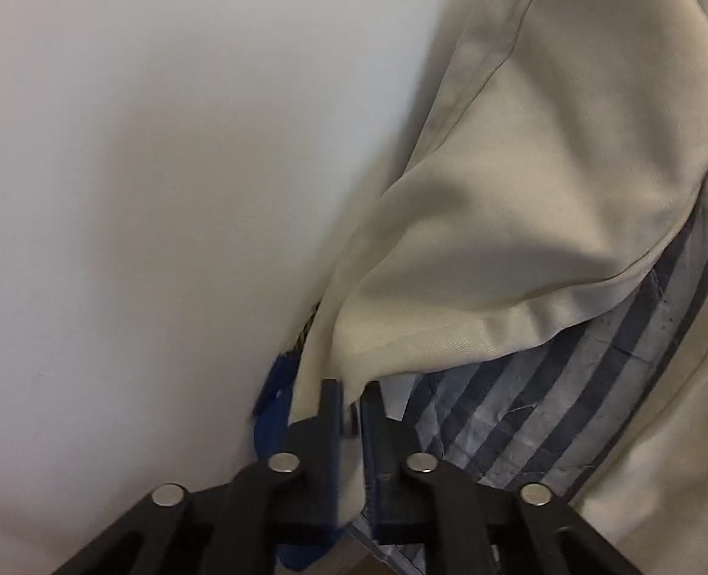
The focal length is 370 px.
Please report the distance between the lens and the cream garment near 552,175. Approximately 0.120 meters.
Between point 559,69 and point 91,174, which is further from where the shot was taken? Point 559,69.
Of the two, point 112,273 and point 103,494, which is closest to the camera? Point 112,273.
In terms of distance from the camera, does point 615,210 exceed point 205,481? No.
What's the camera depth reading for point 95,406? Approximately 0.112 meters.
